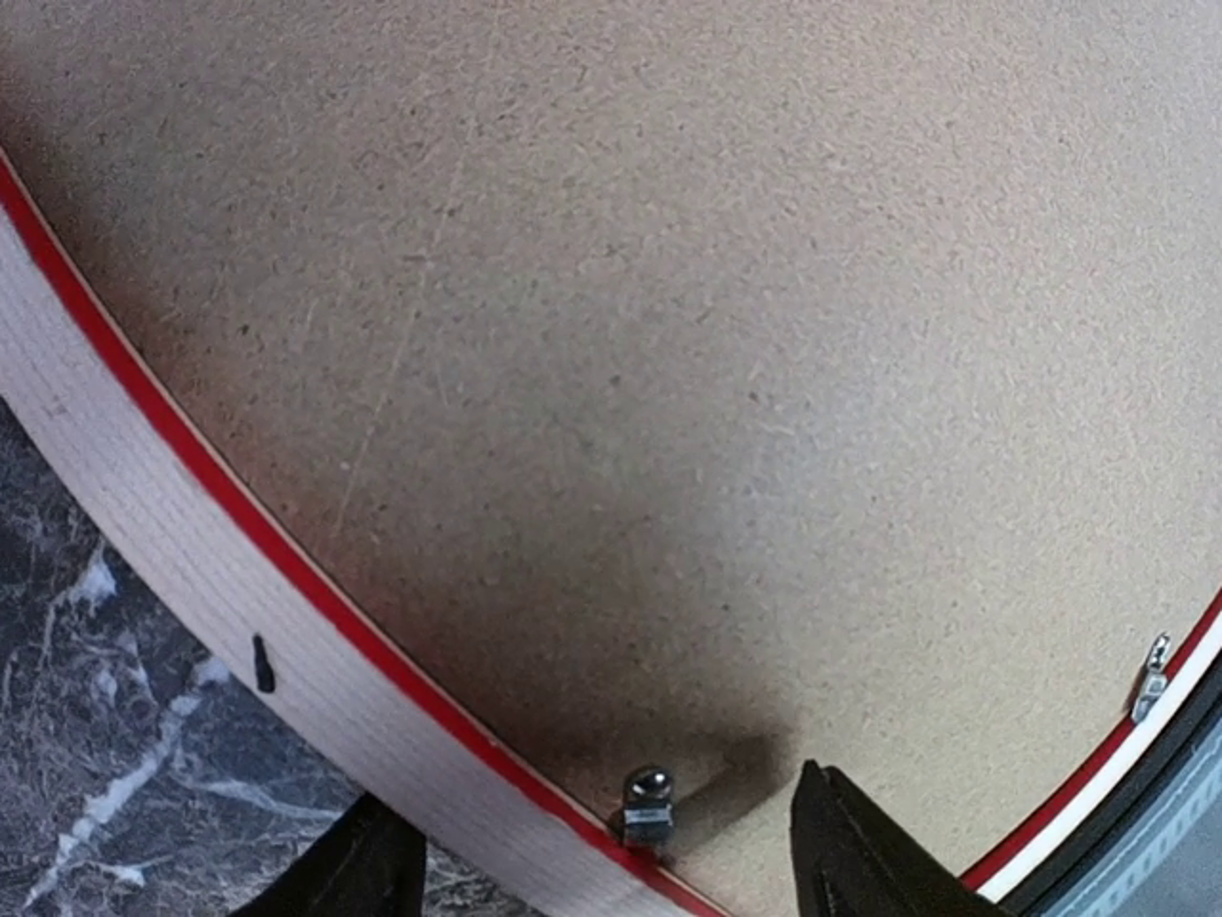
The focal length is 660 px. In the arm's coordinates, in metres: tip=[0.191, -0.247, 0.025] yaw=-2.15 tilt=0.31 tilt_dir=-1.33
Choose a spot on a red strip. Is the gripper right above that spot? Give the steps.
Red strip: pixel (73, 295)
Going straight down, the gripper lands at: (606, 798)
Offset right in the image ≈ -0.068 m
Offset up in the image ≈ 0.080 m
Image right, in the arm's axes = (cos(yaw), sin(yaw)) = (cos(-2.15), sin(-2.15)) = (-0.547, -0.837)
Image up, in the arm's axes = (-sin(yaw), cos(yaw)) = (0.837, -0.547)
Move = offset right × image right + offset up × image up = -0.068 × (-0.547, -0.837) + 0.080 × (0.837, -0.547) = (0.104, 0.013) m
Goal = tip + move = (0.191, -0.247) + (0.104, 0.013) = (0.295, -0.234) m
Length of the move = √(0.104² + 0.013²) = 0.105 m
Lined up (within 0.02 m)? 0.105 ≥ 0.02, so no
